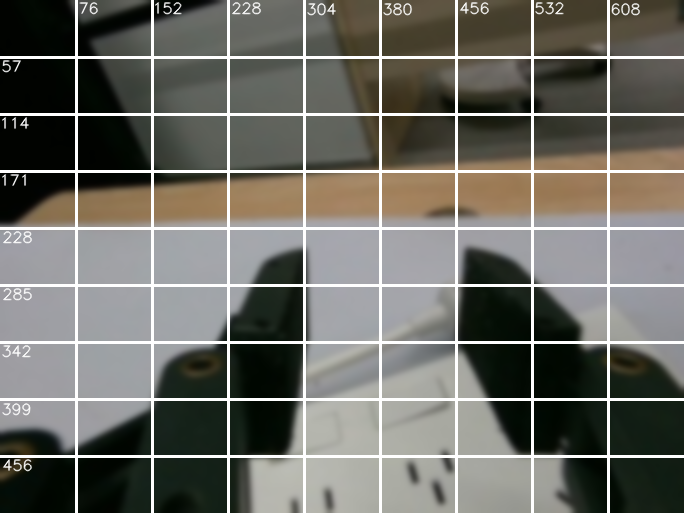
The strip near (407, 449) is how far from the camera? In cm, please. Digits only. 16.8
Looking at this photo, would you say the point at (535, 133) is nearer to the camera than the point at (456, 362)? nope
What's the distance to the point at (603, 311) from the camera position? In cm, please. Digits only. 18.7
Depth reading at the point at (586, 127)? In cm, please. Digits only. 141.1
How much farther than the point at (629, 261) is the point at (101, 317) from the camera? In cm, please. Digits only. 10.3
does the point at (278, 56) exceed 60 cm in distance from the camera yep
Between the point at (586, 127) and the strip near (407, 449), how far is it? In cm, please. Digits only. 151.3
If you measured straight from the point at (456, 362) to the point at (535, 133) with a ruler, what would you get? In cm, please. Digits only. 146.4
